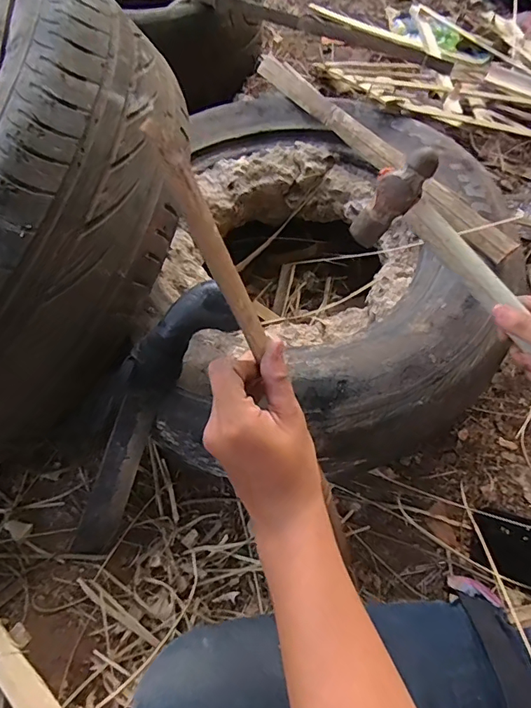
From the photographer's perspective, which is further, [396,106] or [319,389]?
[396,106]

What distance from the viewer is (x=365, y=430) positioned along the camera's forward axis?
45.2 cm

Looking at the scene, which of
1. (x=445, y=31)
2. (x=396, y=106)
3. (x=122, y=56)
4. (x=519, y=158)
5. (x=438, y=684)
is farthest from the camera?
(x=445, y=31)

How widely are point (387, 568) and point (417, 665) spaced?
18.0 centimetres

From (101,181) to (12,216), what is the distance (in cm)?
8.0

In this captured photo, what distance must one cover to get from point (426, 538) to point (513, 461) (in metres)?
0.162

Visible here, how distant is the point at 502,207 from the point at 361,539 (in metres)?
0.444

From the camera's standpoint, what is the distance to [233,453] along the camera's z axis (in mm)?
299

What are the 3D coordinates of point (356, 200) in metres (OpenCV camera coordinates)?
(0.129, -0.218, 0.661)

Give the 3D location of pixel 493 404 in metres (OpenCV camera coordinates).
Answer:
(0.325, 0.071, 0.665)

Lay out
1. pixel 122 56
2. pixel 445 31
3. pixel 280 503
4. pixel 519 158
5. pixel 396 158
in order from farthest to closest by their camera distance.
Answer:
1. pixel 445 31
2. pixel 519 158
3. pixel 396 158
4. pixel 122 56
5. pixel 280 503

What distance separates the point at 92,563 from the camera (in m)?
0.562

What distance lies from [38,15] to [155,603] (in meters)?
0.602

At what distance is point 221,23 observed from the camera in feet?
2.986

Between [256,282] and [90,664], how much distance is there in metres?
0.549

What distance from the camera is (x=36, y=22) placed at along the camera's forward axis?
393 mm

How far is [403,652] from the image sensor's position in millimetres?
386

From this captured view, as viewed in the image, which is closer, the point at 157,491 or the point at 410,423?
the point at 410,423

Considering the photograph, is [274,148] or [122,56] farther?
[274,148]

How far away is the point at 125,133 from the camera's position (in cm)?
41.8

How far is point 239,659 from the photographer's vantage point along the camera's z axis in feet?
1.272

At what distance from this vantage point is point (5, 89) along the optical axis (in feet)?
1.222

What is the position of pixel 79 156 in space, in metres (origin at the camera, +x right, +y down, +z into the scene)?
(-0.151, -0.161, 0.380)
